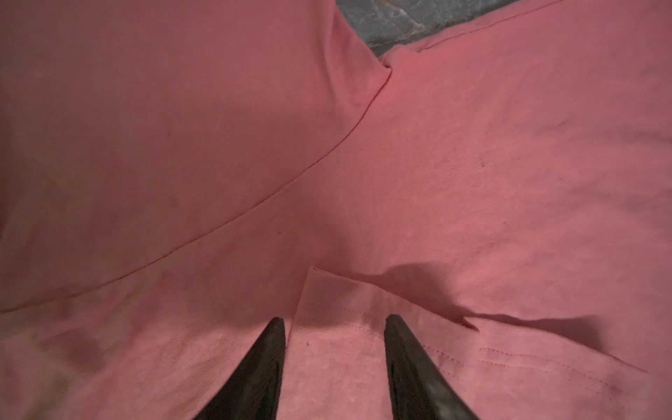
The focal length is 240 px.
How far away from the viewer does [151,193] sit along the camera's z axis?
0.396 ft

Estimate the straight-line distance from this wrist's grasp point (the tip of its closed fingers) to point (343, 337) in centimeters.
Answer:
3.1

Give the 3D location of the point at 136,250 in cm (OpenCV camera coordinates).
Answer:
(-10.0, 2.3, 11.8)

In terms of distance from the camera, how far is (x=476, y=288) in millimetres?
126

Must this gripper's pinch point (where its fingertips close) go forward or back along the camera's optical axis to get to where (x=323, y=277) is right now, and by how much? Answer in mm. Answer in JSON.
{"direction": "forward", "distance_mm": 29}

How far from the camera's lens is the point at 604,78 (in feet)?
0.467

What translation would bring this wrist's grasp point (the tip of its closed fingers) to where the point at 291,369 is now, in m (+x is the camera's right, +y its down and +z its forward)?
(-0.022, 0.028, 0.024)

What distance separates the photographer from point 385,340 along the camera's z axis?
9.8cm

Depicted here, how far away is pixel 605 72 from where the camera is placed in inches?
5.63

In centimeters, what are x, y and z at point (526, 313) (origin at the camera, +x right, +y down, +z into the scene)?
(10.2, 5.6, 12.6)

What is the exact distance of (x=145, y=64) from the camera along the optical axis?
126 millimetres

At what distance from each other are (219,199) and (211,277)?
0.037 metres

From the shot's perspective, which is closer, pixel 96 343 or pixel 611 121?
pixel 96 343

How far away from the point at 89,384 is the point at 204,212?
0.300 feet

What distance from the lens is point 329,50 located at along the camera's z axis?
0.434 feet

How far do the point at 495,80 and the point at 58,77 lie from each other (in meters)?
0.238

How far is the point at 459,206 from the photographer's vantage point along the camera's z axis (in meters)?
0.129

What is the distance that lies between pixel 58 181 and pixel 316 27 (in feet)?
0.504

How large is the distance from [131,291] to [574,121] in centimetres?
25.8

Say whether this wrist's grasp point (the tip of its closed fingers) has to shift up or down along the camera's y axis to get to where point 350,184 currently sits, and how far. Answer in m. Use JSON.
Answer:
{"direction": "up", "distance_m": 0.060}

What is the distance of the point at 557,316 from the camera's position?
127 millimetres

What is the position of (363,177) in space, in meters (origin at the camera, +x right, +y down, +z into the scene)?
(0.015, -0.013, 0.128)

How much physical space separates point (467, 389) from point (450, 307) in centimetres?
3.7
